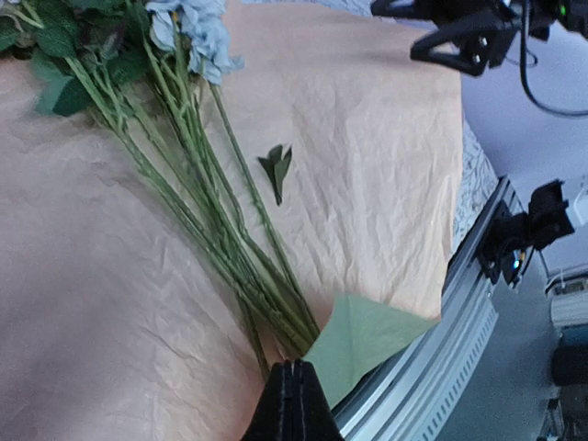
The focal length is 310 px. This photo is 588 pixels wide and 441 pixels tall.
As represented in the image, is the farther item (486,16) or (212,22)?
(212,22)

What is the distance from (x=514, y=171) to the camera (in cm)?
58.2

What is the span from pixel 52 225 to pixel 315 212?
8.39 inches

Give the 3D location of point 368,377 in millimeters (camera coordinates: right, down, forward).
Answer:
(74, 153, 266)

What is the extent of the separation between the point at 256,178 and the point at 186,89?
9.6cm

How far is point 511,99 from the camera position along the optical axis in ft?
1.682

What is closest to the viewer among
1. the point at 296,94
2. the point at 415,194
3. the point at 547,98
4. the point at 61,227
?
the point at 61,227

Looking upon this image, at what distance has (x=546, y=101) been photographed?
46.2 centimetres

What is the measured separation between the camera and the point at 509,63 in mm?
476

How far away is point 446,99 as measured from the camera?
0.279 metres

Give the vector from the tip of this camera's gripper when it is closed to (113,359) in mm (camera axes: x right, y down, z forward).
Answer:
(-109, 36, 63)

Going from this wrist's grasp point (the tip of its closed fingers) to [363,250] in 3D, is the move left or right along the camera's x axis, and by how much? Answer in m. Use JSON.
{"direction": "right", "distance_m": 0.064}

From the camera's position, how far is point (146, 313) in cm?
18.5

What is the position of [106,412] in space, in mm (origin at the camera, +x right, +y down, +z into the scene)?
(-109, 116, 137)

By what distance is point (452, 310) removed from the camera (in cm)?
35.1

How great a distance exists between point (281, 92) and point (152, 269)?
215mm

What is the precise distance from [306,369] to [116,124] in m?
0.189

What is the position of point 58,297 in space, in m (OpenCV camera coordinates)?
(-0.146, 0.051, 0.155)

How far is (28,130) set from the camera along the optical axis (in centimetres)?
18.1

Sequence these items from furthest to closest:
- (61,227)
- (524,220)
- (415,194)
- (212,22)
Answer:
1. (524,220)
2. (415,194)
3. (212,22)
4. (61,227)

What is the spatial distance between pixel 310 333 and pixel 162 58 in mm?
248

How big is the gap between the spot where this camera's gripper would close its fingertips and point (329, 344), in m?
0.114

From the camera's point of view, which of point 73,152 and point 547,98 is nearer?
point 73,152

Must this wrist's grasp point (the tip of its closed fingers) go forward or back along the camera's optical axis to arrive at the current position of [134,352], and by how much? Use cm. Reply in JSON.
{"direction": "forward", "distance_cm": 7.4}

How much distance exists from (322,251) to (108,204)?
0.179 meters

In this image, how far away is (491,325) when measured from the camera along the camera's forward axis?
38.9cm

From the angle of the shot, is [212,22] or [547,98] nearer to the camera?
[212,22]
